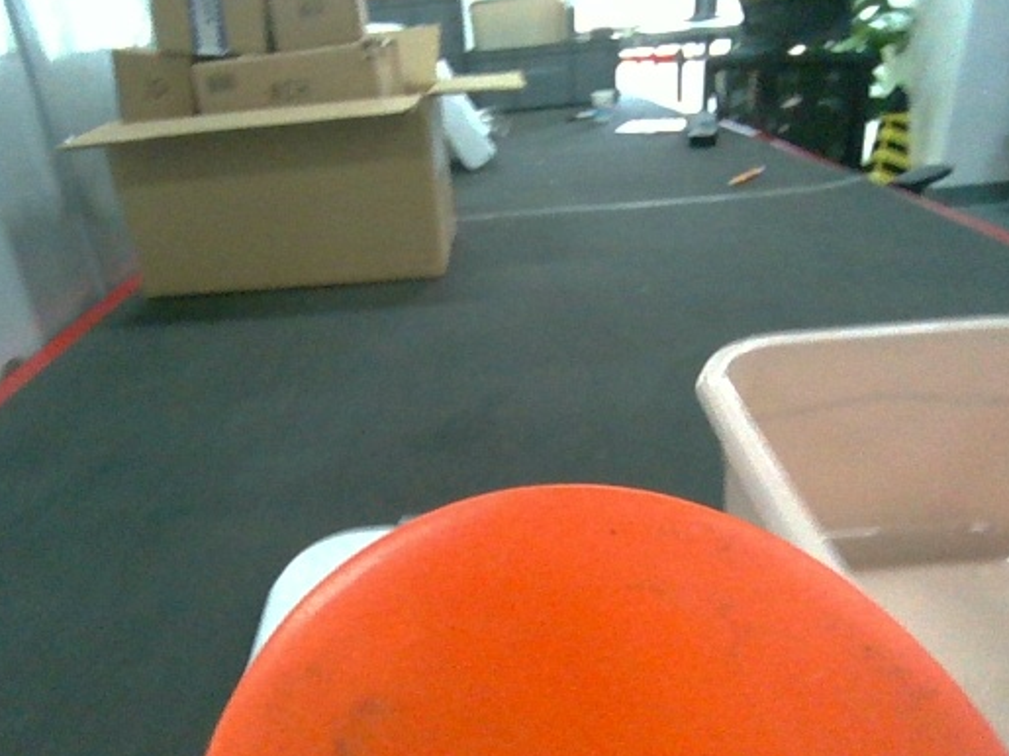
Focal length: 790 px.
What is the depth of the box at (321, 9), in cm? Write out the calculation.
Actual span ≈ 13.6 cm
Edge pixels: (267, 9), (365, 9)
Span in pixels = 365 - 267 = 98 px
Depth = focal length × actual span / span in pixels = 790 × 13.6 / 98 = 109.6 cm
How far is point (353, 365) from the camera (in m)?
0.888
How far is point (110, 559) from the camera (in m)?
0.604
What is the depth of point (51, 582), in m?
0.583
